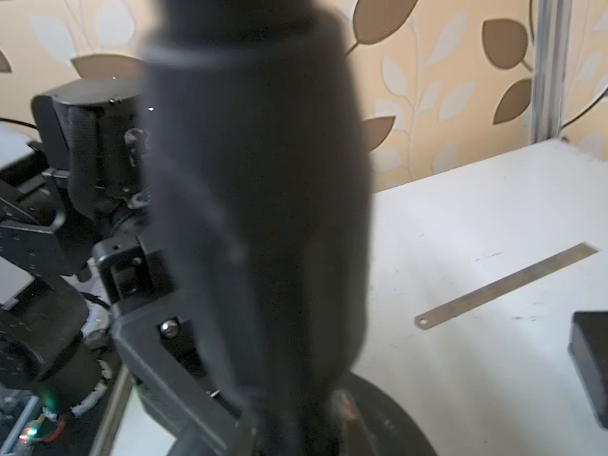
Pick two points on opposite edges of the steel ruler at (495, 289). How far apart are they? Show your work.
Real size ≈ 22.1 cm
Opposite edges: (416, 325), (593, 246)
Size in pixels = sqrt((593 - 416)^2 + (325 - 246)^2) = 194 px
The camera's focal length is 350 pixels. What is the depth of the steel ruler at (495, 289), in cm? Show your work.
Depth = focal length * real size / size in pixels = 350 * 22.1 / 194 = 39.9 cm
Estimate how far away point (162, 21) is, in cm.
4.0
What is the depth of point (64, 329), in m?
0.363
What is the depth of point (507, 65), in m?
0.599
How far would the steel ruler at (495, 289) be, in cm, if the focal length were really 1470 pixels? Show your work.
Depth = focal length * real size / size in pixels = 1470 * 22.1 / 194 = 167.5 cm
